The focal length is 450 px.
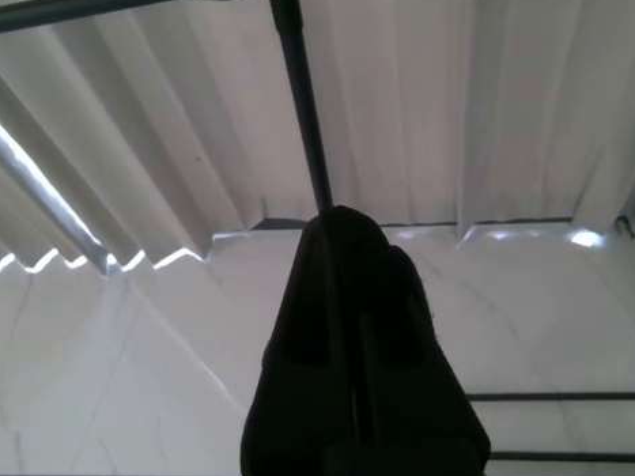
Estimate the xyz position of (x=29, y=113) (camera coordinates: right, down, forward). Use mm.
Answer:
(-764, -331, 1131)

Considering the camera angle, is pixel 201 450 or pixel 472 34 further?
pixel 201 450

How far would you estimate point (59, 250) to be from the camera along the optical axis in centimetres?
159.4

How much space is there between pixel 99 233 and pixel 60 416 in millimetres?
593

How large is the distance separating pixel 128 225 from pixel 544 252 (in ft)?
4.44

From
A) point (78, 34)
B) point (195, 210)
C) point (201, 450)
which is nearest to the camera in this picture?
point (78, 34)

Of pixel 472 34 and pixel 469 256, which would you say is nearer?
pixel 472 34

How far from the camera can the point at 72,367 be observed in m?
1.42

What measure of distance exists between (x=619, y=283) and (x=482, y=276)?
375 millimetres

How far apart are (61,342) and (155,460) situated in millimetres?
583

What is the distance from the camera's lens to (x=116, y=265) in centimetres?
164.7

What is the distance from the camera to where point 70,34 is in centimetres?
93.6

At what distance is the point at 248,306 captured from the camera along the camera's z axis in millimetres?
1463

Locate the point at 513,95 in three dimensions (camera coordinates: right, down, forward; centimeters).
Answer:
(50.6, -36.8, 115.6)

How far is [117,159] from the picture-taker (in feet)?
4.11

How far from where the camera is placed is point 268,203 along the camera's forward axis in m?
1.58

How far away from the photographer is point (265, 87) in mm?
1132

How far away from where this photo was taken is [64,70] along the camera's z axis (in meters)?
1.00

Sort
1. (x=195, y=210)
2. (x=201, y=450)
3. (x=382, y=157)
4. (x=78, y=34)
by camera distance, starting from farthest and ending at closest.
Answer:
(x=195, y=210), (x=382, y=157), (x=201, y=450), (x=78, y=34)

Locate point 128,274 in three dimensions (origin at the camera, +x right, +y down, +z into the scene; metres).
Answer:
(-0.704, 0.135, 1.618)

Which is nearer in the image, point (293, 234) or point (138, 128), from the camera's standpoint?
point (138, 128)

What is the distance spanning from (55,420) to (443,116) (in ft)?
4.78

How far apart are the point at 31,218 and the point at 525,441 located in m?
1.62
